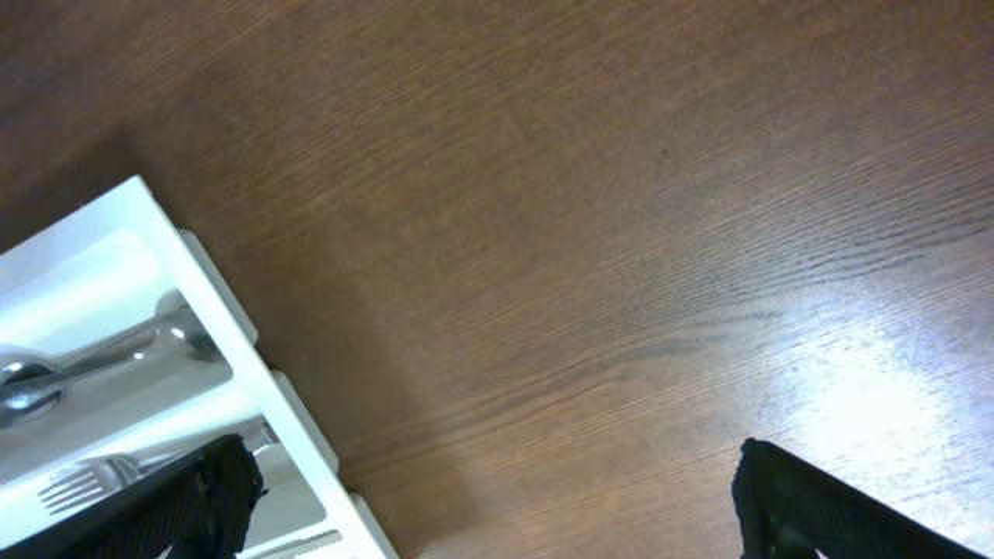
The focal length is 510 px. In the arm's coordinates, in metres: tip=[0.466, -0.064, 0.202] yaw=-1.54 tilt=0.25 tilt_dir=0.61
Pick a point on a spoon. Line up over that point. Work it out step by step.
Spoon: at (33, 390)
Spot straight below the gripper: (543, 259)
Offset right in the image ≈ -0.368 m
Offset up in the image ≈ -0.109 m
Image right, in the arm's axes = (cos(yaw), sin(yaw)) = (cos(-1.54), sin(-1.54)) = (0.031, -1.000)
Image up, in the arm's axes = (-sin(yaw), cos(yaw)) = (1.000, 0.031)
Move = offset right * image right + offset up * image up = -0.368 * (0.031, -1.000) + (-0.109) * (1.000, 0.031) = (-0.120, 0.365) m
Target = tip + move = (0.466, -0.064) + (-0.120, 0.365) = (0.346, 0.301) m
Length of the move = sqrt((-0.120)^2 + 0.365^2) = 0.384 m
Lined up already (within 0.02 m)? 0.384 >= 0.02, so no
